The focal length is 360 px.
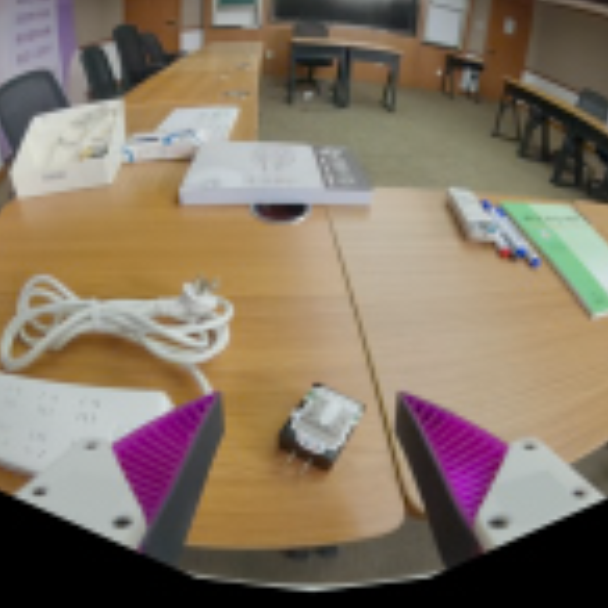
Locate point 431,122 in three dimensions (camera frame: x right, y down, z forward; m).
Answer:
(1.399, -1.955, 3.467)

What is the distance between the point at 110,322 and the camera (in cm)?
29.5

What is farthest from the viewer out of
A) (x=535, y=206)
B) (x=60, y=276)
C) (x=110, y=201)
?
(x=535, y=206)

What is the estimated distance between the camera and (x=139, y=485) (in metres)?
0.09

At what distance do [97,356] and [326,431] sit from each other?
0.22 metres

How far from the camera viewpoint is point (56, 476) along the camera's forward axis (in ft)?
0.24

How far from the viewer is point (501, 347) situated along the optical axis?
0.34m

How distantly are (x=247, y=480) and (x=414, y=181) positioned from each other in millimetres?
2391

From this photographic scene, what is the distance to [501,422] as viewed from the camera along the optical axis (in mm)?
277

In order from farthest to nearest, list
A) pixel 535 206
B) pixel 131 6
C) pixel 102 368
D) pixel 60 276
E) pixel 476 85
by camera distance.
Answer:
pixel 476 85 → pixel 131 6 → pixel 535 206 → pixel 60 276 → pixel 102 368

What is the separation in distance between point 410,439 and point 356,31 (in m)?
5.83

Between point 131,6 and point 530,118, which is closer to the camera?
point 530,118

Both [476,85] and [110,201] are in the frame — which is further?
[476,85]

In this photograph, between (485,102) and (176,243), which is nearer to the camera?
(176,243)

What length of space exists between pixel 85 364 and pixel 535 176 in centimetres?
357.7

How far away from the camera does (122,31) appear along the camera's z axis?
171.1cm

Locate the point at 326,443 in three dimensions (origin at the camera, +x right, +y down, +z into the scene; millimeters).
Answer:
(15, 98, 241)

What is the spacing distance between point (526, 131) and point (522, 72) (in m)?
3.53

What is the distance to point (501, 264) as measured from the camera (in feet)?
1.46

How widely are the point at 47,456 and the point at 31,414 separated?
0.139 ft

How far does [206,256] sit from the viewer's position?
1.373 feet

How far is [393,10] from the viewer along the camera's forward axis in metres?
4.02

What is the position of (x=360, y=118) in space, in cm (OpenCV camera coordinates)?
(56.0, -183.2, 326.9)
